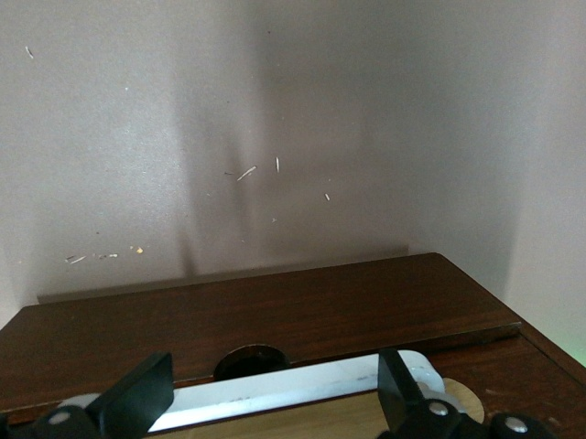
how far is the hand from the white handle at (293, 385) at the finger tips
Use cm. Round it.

2 cm.

